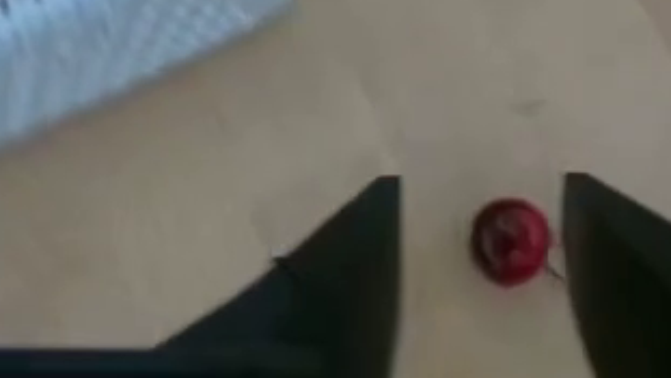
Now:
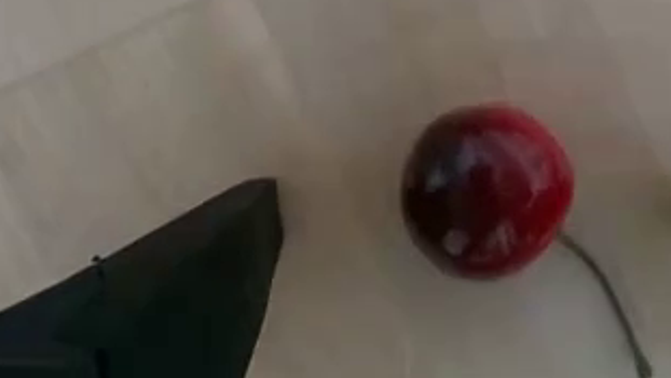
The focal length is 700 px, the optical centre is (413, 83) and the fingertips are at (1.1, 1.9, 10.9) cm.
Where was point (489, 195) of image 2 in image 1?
[510, 239]
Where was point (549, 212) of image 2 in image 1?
[539, 247]
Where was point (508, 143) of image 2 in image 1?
[519, 214]
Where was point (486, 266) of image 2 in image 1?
[511, 275]
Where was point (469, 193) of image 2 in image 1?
[501, 240]
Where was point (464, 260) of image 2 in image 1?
[501, 274]
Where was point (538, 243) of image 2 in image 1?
[536, 265]
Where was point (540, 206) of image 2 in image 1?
[535, 244]
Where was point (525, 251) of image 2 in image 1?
[530, 269]
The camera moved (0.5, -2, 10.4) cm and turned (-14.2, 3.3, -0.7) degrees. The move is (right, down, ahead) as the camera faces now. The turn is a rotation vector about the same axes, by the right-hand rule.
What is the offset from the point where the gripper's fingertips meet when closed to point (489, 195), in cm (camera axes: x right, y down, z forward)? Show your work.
Match in image 1: (510, 239)
Lens distortion: small
Without the rotation = (510, 239) rotated by (14.2, -3.3, 0.7) degrees = (466, 63)
Shift in y = 63 - 195 = -132 px
Pixels from centre = 63 - 83 = -20 px
Depth = (focal length × move down - pixels from centre × move ahead) / shift = (700 × (-2) - (-20) × 10.4) / (-132) = (-1400 - (-208)) / (-132) = -1192 / (-132) = 9.0 cm
Right of the camera = (x - centre x) × depth / focal length = (489 - 413) × 9.0 / 700 = 1.0 cm
Down from the camera = (y - centre y) × depth / focal length = (195 - 83) × 9.0 / 700 = 1.4 cm
From the fingertips = (right, down, depth) - fingertips = (1.0, 1.4, 9.0) - (1.1, 1.9, 10.9) = (-0.1, -0.5, -1.9) cm
Is that point where the fingertips would close? maybe
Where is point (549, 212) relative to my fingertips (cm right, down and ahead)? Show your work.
Match in image 1: (539, 247)
Lens distortion: small
Without the rotation = (539, 247) rotated by (14.2, -3.3, 0.7) degrees = (494, 71)
Shift in y = 71 - 212 = -141 px
Pixels from centre = 71 - 83 = -12 px
Depth = (focal length × move down - pixels from centre × move ahead) / shift = (700 × (-2) - (-12) × 10.4) / (-141) = (-1400 - (-124.8)) / (-141) = -1275.2 / (-141) = 9.0 cm
Right of the camera = (x - centre x) × depth / focal length = (549 - 413) × 9.0 / 700 = 1.7 cm
Down from the camera = (y - centre y) × depth / focal length = (212 - 83) × 9.0 / 700 = 1.7 cm
From the fingertips = (right, down, depth) - fingertips = (1.7, 1.7, 9.0) - (1.1, 1.9, 10.9) = (0.6, -0.2, -1.9) cm
Is that point where the fingertips would close? yes
